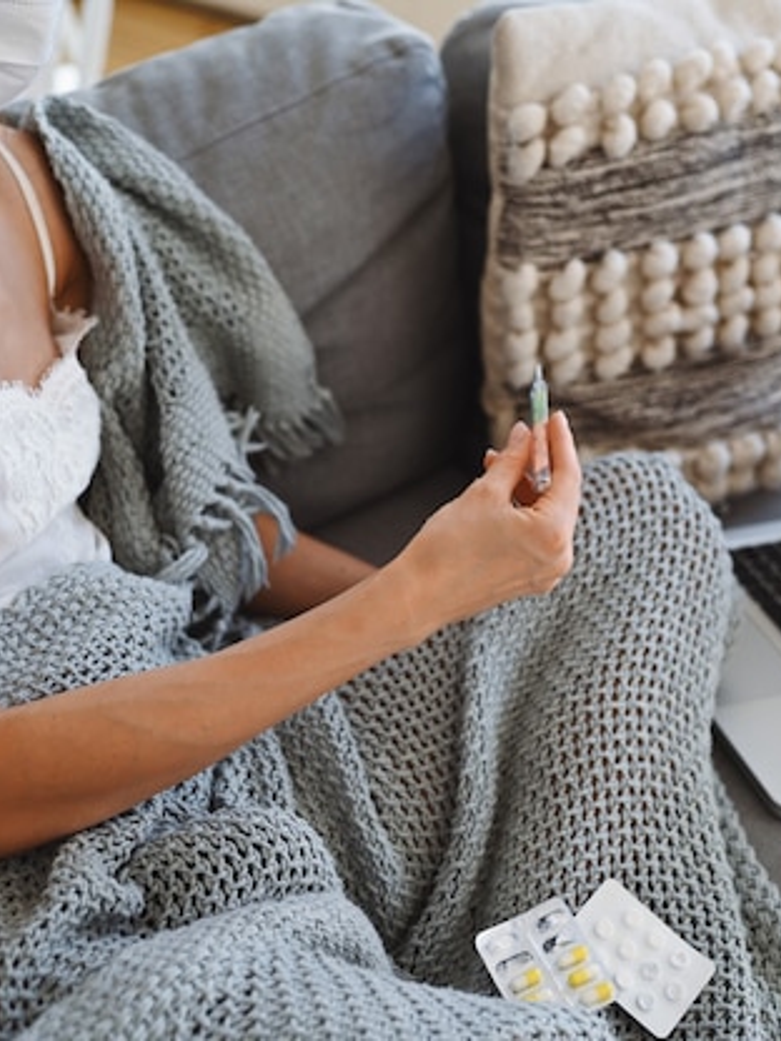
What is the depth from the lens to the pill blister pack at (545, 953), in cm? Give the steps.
Opposite edges: (540, 903), (597, 1010)
True size across the line of sight ≈ 7.8 cm
Size in the image = √((597 − 540)² + (1010 − 903)²) = 121 px
Focal length ≈ 1400 px
Depth = focal length × true size / size in the image = 1400 × 7.8 / 121 = 90.2 cm
